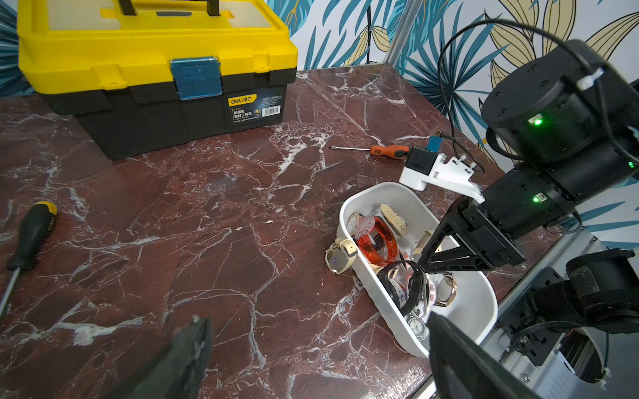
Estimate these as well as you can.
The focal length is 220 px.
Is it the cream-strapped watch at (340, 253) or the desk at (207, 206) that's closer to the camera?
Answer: The cream-strapped watch, it seems.
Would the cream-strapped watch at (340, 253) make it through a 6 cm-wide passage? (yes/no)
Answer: Yes
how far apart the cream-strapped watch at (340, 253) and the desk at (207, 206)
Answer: 9.1 in or so.
